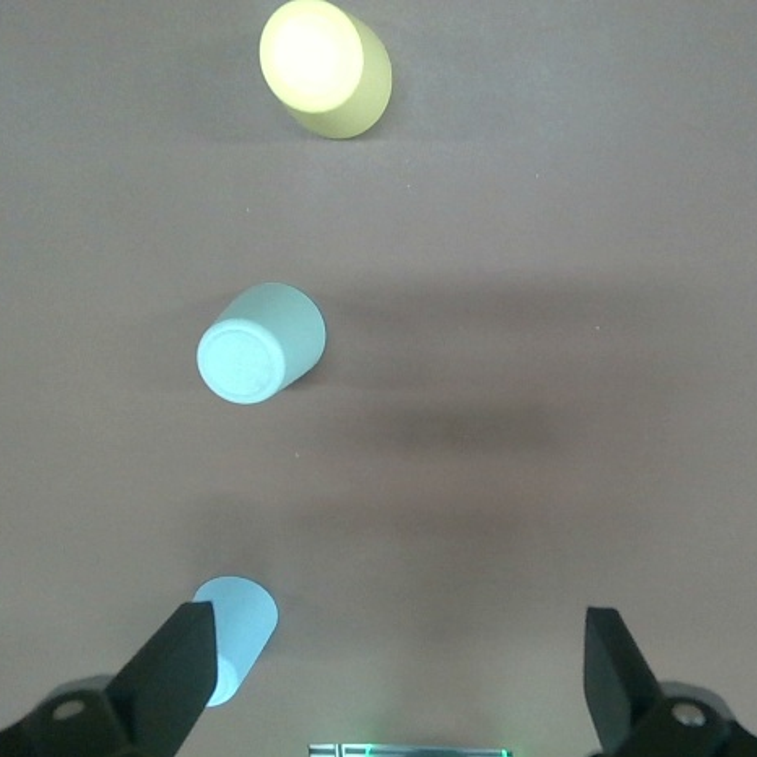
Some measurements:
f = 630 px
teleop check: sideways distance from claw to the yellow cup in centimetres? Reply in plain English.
Laterally, the yellow cup lies away from the gripper tips by 5.3 cm to the left.
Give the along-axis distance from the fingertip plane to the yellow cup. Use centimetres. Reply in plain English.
In the gripper's forward direction, the gap from the tips to the yellow cup measures 20.0 cm.
